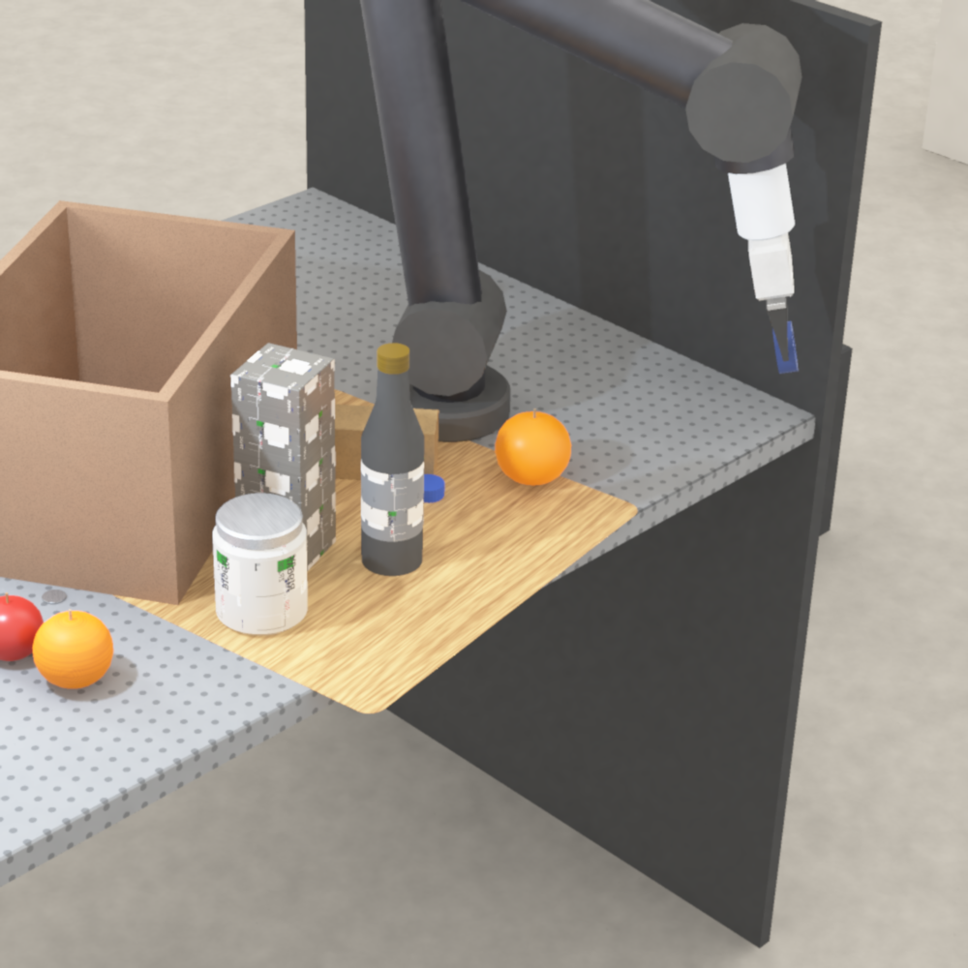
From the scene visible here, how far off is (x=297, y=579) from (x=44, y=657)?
0.800 ft

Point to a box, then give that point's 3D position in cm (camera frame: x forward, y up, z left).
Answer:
(288, 436), at (211.0, 4.5, 18.2)

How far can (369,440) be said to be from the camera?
6.979ft

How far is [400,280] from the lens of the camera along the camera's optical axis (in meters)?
2.75

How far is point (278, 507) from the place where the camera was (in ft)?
6.84

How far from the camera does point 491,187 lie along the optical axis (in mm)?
2731

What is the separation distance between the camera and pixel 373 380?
2.53 metres

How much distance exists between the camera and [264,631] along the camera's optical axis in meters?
2.09

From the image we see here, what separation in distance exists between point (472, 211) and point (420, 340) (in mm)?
447

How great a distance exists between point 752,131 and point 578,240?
0.50 metres

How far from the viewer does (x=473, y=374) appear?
237.4 centimetres

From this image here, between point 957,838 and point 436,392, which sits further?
point 957,838

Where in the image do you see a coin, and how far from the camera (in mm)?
(53, 596), 2143 mm

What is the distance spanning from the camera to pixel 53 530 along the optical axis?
6.985ft

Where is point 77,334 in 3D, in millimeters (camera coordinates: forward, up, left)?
(2454, 162, 440)

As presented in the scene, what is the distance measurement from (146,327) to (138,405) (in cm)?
41.0

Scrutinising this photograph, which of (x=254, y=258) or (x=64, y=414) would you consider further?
(x=254, y=258)

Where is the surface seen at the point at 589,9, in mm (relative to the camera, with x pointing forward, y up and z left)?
(2174, 456, -101)

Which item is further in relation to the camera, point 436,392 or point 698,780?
point 698,780
